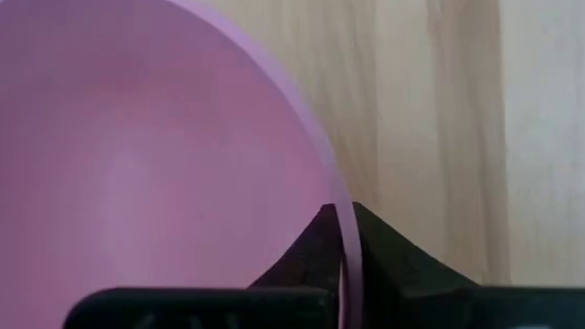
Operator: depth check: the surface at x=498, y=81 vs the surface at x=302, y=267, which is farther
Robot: The surface at x=498, y=81, it's more distant.
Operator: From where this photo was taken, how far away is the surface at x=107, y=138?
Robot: Around 133 millimetres.
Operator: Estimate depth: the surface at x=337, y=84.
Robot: The camera is 153 millimetres from the surface at x=337, y=84.
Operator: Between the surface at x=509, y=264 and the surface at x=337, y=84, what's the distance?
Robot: Roughly 98 millimetres in a straight line.
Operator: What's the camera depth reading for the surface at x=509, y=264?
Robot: Depth: 122 millimetres.
